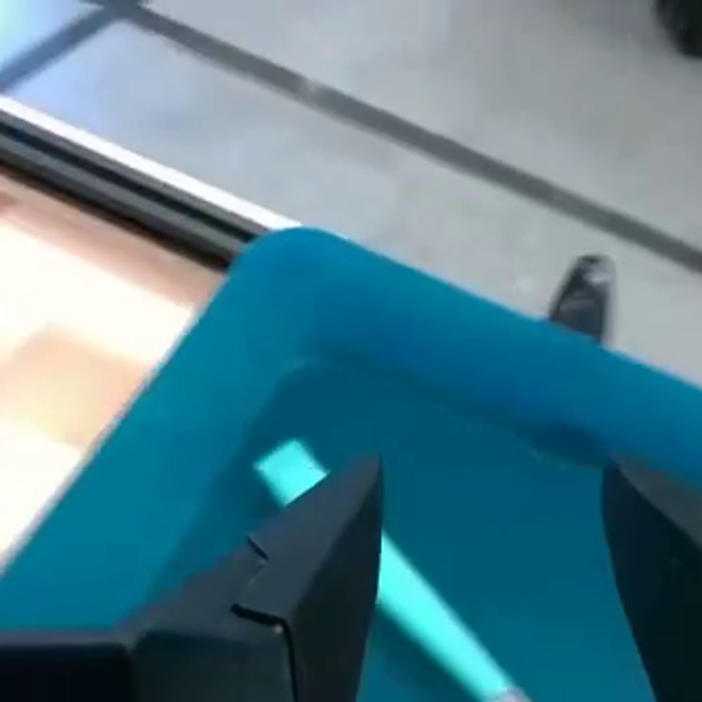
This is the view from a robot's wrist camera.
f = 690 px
the teal bin @ [617, 422] depth along approach from the jaw tips: 13.0 cm.
the teal bin @ [617, 422] offset from gripper (L/R): 5.0 cm right.
